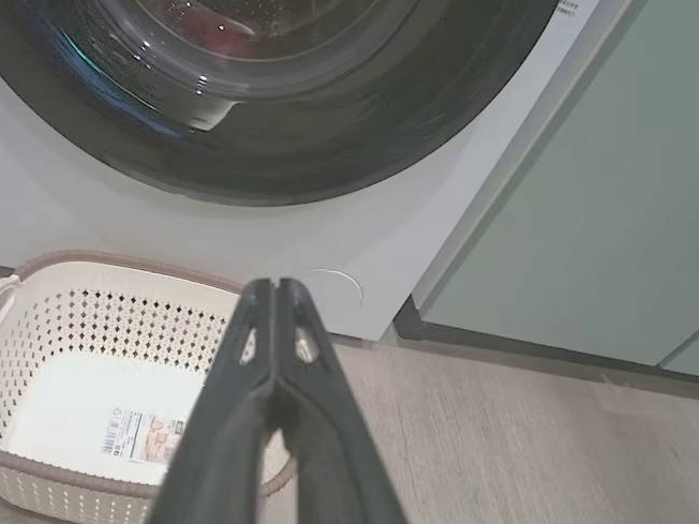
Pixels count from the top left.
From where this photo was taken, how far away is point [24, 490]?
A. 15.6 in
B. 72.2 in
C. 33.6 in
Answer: A. 15.6 in
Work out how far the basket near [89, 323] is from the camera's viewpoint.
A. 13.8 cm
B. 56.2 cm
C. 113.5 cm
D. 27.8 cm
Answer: B. 56.2 cm
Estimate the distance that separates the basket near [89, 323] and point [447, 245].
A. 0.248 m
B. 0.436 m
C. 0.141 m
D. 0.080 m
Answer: B. 0.436 m
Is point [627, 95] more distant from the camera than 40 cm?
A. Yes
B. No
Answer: A. Yes
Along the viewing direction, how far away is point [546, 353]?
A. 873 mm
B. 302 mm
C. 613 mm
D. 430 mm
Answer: A. 873 mm
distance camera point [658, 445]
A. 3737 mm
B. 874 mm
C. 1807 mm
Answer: B. 874 mm
